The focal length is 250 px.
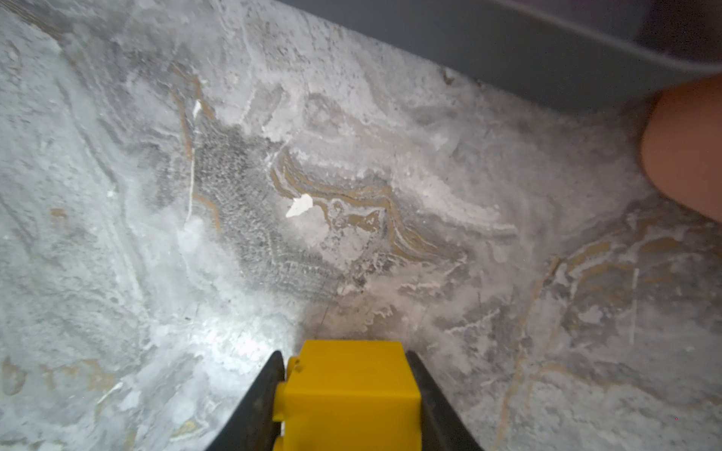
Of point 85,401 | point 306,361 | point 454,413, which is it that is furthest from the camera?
point 85,401

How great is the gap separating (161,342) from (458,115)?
158mm

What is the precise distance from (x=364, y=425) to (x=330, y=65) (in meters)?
0.122

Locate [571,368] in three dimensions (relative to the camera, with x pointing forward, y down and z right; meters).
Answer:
(0.106, 0.052, 0.082)

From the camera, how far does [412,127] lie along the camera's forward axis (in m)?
0.106

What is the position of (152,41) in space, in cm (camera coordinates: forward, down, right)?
(10.6, -7.9, -9.5)

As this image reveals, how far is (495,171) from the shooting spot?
0.347 feet

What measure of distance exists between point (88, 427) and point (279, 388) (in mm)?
113

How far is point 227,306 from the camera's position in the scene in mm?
107

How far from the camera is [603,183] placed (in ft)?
0.347

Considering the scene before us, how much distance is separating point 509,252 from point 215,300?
0.409 feet

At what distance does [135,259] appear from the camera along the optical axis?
0.351 ft

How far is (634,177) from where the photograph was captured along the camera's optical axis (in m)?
0.106

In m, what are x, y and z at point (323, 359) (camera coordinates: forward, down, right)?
(0.089, 0.044, -0.014)

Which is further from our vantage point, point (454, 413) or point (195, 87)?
point (195, 87)

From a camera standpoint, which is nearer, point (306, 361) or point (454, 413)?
point (454, 413)

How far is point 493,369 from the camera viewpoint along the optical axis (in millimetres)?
106

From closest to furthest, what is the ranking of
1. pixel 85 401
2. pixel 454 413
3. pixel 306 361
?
pixel 454 413 → pixel 306 361 → pixel 85 401

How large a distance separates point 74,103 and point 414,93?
0.155 metres

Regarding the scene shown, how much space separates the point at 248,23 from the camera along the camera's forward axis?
106 millimetres

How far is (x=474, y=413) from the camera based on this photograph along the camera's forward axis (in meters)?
0.107

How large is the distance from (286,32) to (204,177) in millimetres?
69

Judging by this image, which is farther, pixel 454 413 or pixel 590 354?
pixel 590 354
